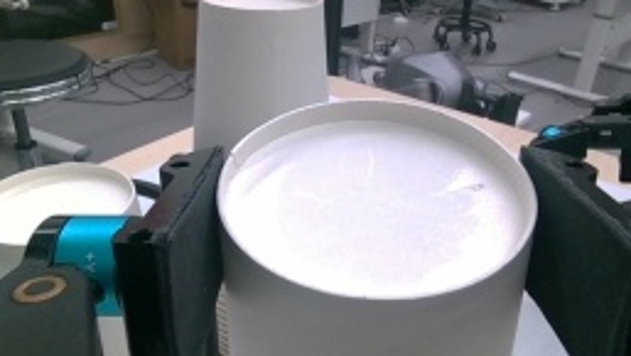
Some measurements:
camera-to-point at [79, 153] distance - 1.8 m.
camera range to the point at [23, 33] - 2.4 m.
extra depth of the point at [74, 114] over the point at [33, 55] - 1.0 m.
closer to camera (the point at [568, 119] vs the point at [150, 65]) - The point at [568, 119].
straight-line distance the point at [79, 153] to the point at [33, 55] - 0.7 m.
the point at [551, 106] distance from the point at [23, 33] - 2.4 m.
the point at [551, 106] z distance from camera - 2.4 m.
